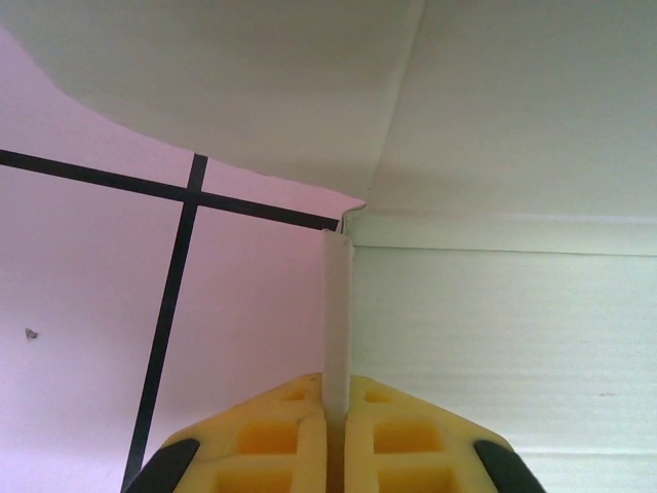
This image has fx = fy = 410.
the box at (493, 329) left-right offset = 0.045 m right
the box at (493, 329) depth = 0.113 m
